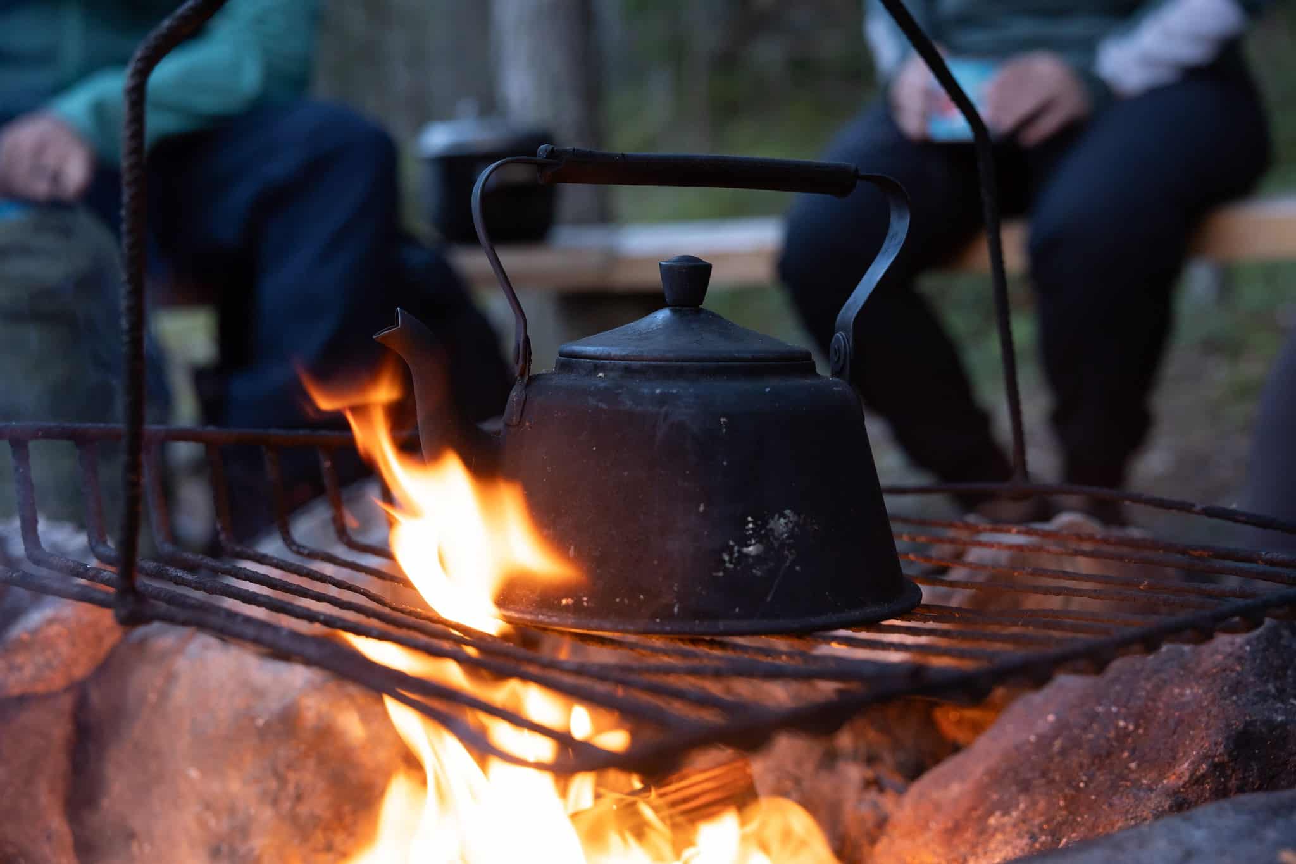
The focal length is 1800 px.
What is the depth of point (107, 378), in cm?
136.8
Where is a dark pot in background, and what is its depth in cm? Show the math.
Location: (504, 190)
Edge pixels: (421, 131), (547, 231)
Apparent size = √((547 − 421)² + (231 − 131)²) = 161 px
Actual size ≈ 16.9 cm
Distance = focal length × actual size ÷ apparent size = 1800 × 16.9 ÷ 161 = 188.9 cm
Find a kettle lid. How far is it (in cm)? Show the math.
Location: (683, 331)
Edge pixels: (559, 348), (807, 351)
Apparent size = √((807 − 559)² + (351 − 348)²) = 248 px
Actual size ≈ 11.2 cm
Distance = focal length × actual size ÷ apparent size = 1800 × 11.2 ÷ 248 = 81.3 cm
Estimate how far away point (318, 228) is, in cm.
140.0
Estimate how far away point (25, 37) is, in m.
1.434
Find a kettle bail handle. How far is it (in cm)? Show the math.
Location: (695, 175)
Edge pixels: (473, 222), (905, 210)
Apparent size = √((905 − 473)² + (222 − 210)²) = 432 px
Actual size ≈ 19.8 cm
Distance = focal length × actual size ÷ apparent size = 1800 × 19.8 ÷ 432 = 82.5 cm
